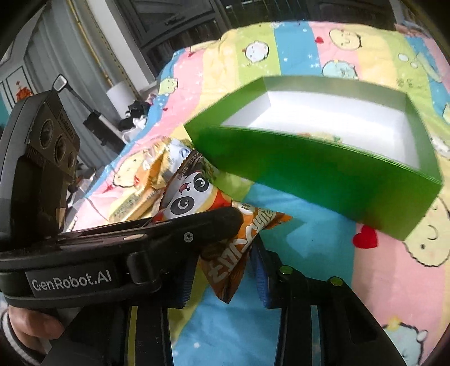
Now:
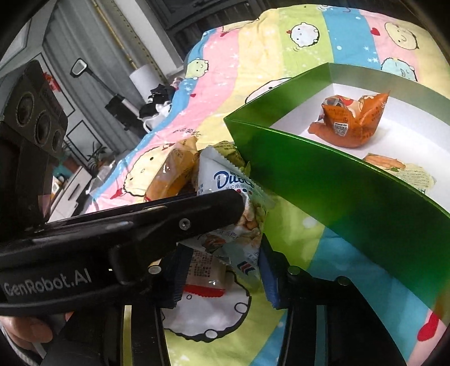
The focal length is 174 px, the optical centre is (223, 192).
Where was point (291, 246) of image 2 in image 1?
[233, 192]
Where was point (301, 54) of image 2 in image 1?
[253, 69]
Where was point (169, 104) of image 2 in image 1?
[144, 118]
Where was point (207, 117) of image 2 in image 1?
[177, 126]
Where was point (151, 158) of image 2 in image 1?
[134, 160]
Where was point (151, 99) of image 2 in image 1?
[128, 114]
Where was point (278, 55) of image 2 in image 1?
[234, 71]
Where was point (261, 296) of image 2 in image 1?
hidden
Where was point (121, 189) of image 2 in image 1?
[112, 185]
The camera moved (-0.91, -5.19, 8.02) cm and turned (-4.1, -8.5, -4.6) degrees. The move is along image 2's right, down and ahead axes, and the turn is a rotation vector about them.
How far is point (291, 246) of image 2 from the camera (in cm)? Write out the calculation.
In image 1: (233, 192)
Lens distortion: too large to triangulate
Estimated depth ≈ 11.7 cm
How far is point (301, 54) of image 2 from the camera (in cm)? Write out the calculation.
In image 1: (253, 69)
Lens distortion: too large to triangulate
Estimated depth ≈ 27.3 cm
